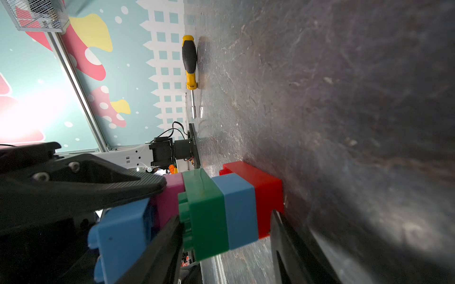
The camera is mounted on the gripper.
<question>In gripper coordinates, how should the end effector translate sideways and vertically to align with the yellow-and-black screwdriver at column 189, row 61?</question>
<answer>79 millimetres left and 71 millimetres up</answer>
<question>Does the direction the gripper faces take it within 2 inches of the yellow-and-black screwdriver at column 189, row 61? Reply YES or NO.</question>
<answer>NO</answer>
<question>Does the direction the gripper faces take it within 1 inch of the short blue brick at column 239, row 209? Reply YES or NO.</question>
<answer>YES</answer>
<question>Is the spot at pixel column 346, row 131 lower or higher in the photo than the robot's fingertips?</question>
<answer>higher</answer>
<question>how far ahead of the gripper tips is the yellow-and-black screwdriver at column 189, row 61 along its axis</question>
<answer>322 millimetres</answer>
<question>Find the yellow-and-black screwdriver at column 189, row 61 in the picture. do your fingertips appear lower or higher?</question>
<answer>lower</answer>
